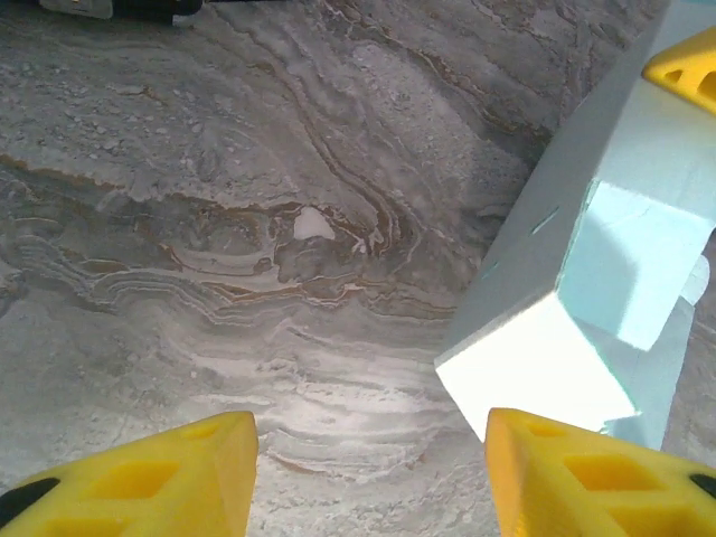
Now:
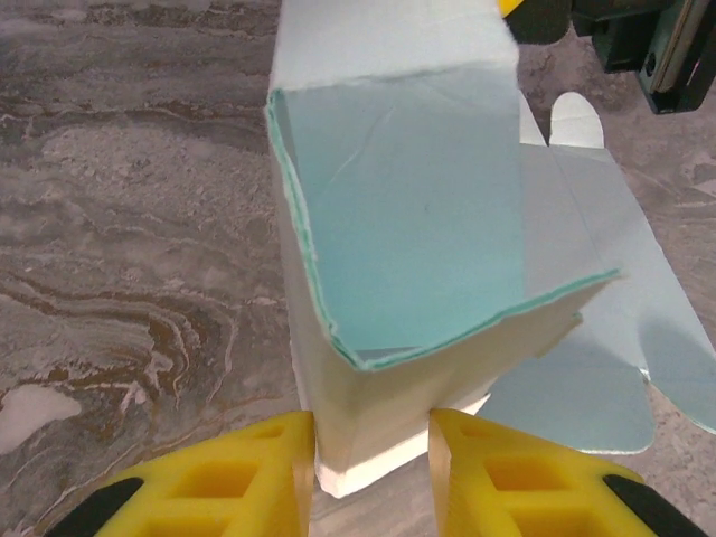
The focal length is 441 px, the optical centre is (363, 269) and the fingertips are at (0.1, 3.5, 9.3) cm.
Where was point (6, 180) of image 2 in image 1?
[330, 65]
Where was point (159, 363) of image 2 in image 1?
[376, 235]
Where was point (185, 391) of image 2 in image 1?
[384, 259]
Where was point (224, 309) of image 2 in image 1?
[417, 225]
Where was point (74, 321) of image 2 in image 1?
[343, 185]
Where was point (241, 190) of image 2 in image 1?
[452, 152]
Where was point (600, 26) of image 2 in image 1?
out of view
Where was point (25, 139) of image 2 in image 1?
[345, 37]
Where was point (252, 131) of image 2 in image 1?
[475, 111]
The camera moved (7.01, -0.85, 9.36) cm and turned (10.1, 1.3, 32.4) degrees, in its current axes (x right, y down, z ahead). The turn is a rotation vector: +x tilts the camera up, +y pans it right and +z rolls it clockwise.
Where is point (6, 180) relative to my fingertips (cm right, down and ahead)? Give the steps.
In image 1: (330, 65)
Lens distortion: small
With the camera's turn undone = (330, 65) rotated by (-10.1, -1.3, -32.4) degrees = (244, 197)
Shift in x = 244 - 6 = 238 px
Pixels from centre = 244 - 363 = -119 px
Depth = (focal length × move right - pixels from centre × move ahead) / shift = (441 × 7.01 - (-119) × 9.36) / 238 = (3091.41 - (-1113.84)) / 238 = 4205.25 / 238 = 17.7 cm
Right of the camera ≈ -14.6 cm
Down from the camera ≈ -3.6 cm
From the fingertips = (right, down, depth) - fingertips = (-14.6, -3.6, 17.7) - (0.1, 3.5, 9.3) = (-14.7, -7.1, 8.4) cm
Would closing now pinch that exact spot? no
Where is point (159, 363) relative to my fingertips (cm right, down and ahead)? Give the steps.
In image 1: (376, 235)
Lens distortion: small
With the camera's turn undone = (376, 235) rotated by (-10.1, -1.3, -32.4) degrees = (368, 310)
Shift in x = 368 - 159 = 209 px
Pixels from centre = 368 - 363 = 5 px
Depth = (focal length × move right - pixels from centre × move ahead) / shift = (441 × 7.01 - 5 × 9.36) / 209 = (3091.41 - 46.8) / 209 = 3044.61 / 209 = 14.6 cm
Right of the camera = (x - centre x) × depth / focal length = (159 - 363) × 14.6 / 441 = -6.8 cm
Down from the camera = (y - centre y) × depth / focal length = (363 - 269) × 14.6 / 441 = 3.1 cm
From the fingertips = (right, down, depth) - fingertips = (-6.8, 3.1, 14.6) - (0.1, 3.5, 9.3) = (-6.9, -0.4, 5.3) cm
Would closing now pinch that exact spot? no
